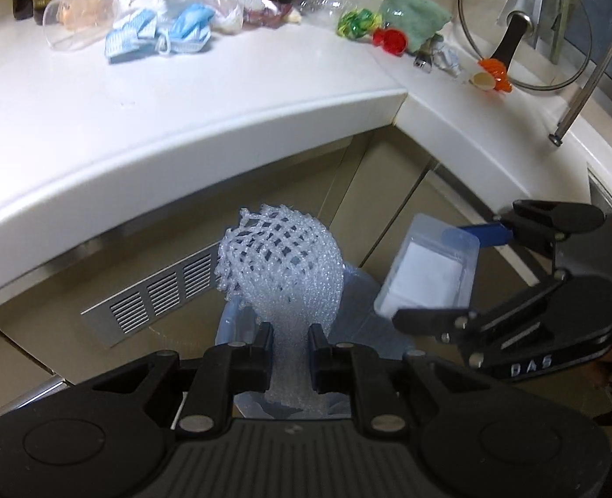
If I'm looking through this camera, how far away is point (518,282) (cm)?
27 cm
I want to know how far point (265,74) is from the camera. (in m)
0.21 m
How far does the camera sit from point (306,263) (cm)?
17 cm
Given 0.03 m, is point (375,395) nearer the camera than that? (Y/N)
N
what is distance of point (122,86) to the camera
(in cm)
17 cm
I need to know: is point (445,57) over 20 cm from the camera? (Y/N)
Y
